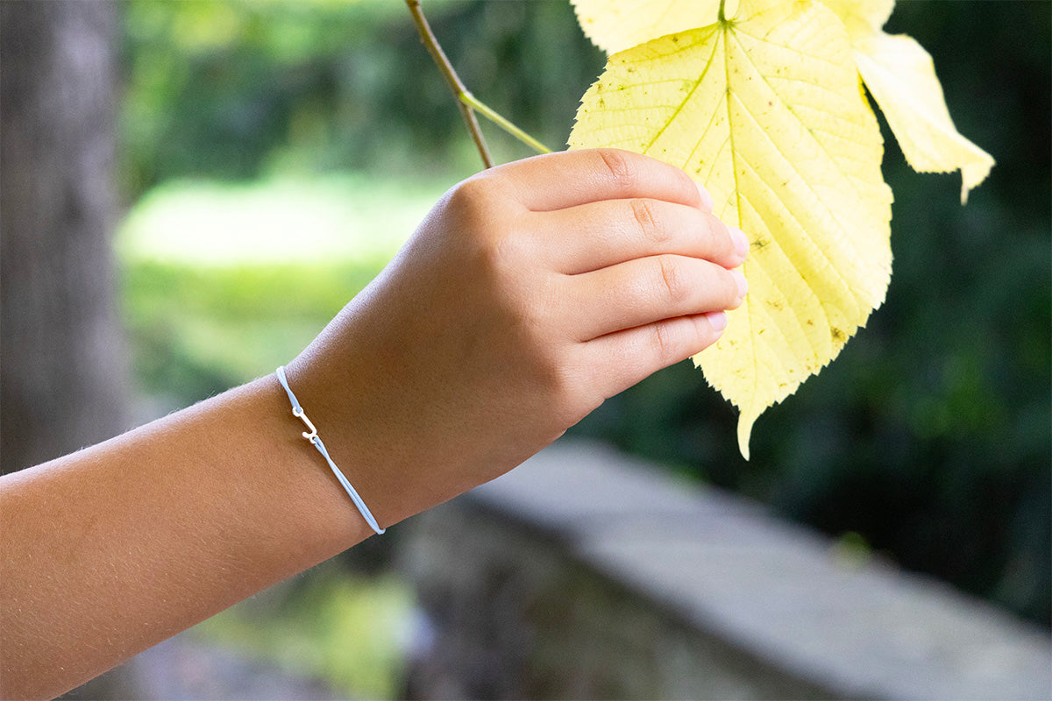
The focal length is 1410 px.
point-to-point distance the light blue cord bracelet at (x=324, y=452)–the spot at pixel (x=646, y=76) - 13.0 cm.
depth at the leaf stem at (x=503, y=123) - 35.7 cm.
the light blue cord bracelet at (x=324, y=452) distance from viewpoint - 37.7 cm.
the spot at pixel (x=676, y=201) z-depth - 36.5 cm.
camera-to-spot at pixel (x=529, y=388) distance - 36.1 cm.
